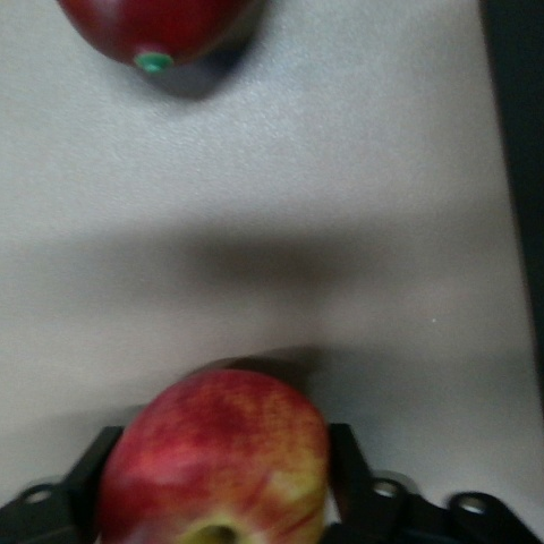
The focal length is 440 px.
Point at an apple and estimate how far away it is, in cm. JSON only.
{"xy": [222, 461], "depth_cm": 11.1}
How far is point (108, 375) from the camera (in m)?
0.164
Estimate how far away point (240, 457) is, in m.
0.112
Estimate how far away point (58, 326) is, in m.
0.159
